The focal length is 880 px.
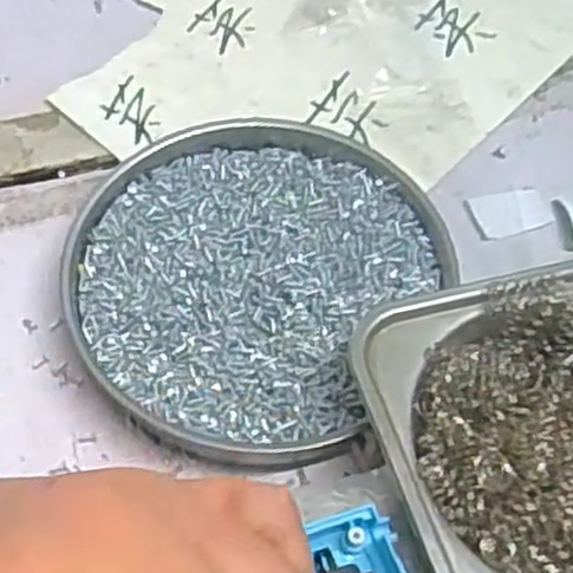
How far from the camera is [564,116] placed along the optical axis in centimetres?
39.5

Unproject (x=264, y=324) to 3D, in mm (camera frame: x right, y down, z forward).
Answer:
(-9, 14, 324)

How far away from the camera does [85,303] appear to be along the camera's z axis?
312mm

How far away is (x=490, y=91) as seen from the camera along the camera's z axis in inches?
15.45

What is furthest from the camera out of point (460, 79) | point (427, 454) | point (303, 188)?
point (460, 79)

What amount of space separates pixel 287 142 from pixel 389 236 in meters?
0.057

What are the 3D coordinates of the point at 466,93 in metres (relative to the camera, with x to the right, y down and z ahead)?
(0.075, -0.081, 0.389)

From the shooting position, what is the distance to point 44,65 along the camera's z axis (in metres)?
0.390

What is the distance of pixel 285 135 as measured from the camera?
1.159 ft

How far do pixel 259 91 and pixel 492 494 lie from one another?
0.661 feet

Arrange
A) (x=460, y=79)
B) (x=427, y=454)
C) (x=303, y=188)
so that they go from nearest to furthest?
(x=427, y=454) < (x=303, y=188) < (x=460, y=79)

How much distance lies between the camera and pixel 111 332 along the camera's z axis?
1.017 ft

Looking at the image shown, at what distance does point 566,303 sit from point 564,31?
17.1 cm

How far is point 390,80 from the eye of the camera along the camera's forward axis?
1.276 ft

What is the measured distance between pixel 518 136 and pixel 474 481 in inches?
7.07

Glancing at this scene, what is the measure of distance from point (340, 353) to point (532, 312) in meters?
0.064

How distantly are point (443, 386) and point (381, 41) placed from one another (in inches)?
7.49

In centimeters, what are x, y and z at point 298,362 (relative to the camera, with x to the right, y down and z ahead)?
(0.4, 2.7, 30.9)

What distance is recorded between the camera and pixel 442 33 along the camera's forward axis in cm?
40.9

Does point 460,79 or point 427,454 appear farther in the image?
point 460,79

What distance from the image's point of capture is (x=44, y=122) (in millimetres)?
372

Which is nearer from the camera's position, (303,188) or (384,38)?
(303,188)
